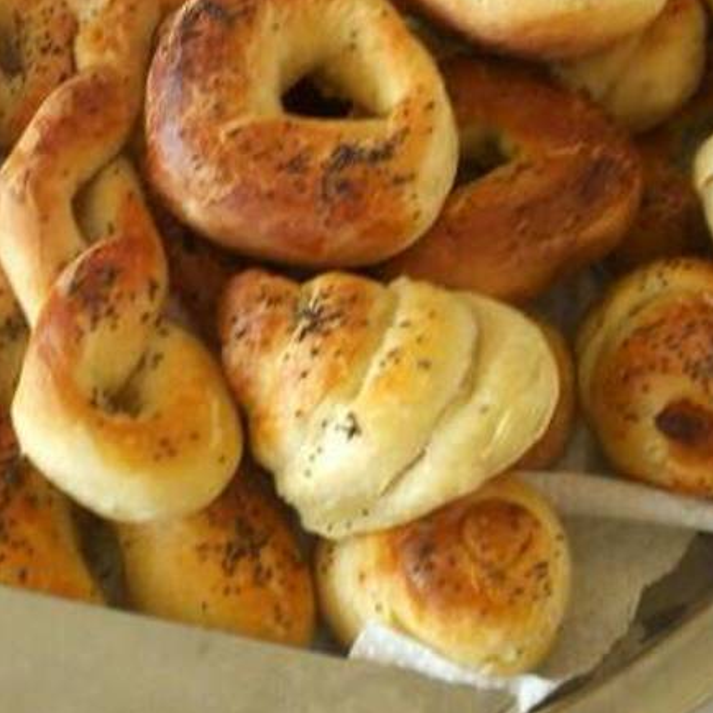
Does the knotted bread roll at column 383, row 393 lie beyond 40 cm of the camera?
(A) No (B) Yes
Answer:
(B)
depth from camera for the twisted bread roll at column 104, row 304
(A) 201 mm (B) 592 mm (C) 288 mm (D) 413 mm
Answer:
(B)
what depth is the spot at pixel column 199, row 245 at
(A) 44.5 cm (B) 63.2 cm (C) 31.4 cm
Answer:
(B)
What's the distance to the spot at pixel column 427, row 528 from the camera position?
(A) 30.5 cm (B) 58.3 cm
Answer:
(B)
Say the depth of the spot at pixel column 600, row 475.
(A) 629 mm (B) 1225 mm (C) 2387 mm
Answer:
(A)
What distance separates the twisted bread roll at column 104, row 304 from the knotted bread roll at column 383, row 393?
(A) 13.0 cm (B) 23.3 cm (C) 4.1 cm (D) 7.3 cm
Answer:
(D)
